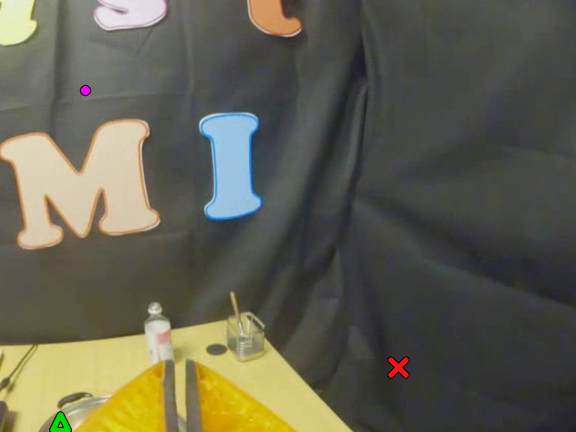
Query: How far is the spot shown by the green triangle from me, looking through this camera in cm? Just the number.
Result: 38.0
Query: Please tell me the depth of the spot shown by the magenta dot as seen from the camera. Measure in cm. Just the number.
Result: 65.1
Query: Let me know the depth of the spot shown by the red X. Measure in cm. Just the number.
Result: 89.0
